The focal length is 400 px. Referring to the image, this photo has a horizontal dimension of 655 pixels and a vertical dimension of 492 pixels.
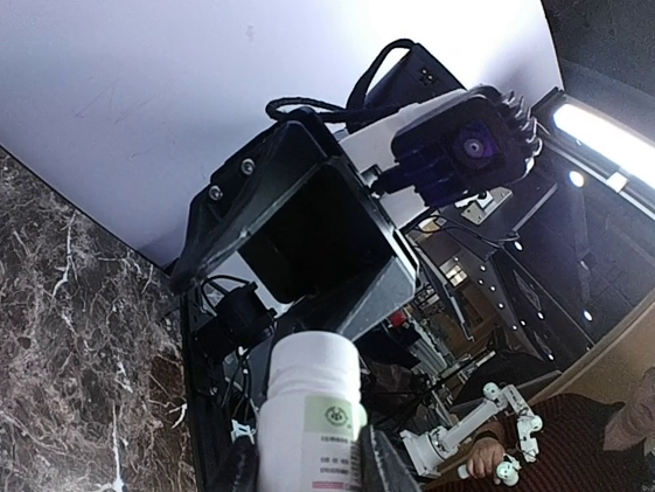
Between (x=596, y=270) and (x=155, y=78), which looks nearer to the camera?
(x=155, y=78)

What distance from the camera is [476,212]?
881mm

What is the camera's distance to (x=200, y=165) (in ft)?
2.188

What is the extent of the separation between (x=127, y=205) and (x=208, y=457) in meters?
0.455

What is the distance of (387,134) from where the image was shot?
178mm

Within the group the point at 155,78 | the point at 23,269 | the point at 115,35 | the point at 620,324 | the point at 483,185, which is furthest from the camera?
the point at 620,324

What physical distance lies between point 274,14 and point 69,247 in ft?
1.546

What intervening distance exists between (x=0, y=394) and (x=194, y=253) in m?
0.325

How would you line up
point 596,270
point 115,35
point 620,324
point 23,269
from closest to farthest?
point 23,269 < point 115,35 < point 620,324 < point 596,270

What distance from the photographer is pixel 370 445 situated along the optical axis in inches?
3.31

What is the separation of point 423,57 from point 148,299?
0.540 meters

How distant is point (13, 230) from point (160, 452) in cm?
33.3

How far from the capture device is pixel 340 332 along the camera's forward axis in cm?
14.2

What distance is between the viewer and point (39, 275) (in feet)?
1.322

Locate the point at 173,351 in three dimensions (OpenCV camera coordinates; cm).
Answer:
(-22.9, 15.9, 55.6)

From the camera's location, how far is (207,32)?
21.24 inches

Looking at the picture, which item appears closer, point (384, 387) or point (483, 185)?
point (483, 185)

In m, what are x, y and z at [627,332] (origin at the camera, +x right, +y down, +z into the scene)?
(1.920, 0.553, 2.027)

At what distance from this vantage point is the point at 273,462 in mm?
80

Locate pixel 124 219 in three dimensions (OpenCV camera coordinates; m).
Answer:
(-0.373, -0.049, 0.672)

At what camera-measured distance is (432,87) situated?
21.2cm

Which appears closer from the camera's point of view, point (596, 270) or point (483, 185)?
point (483, 185)

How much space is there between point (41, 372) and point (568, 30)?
11.104 feet
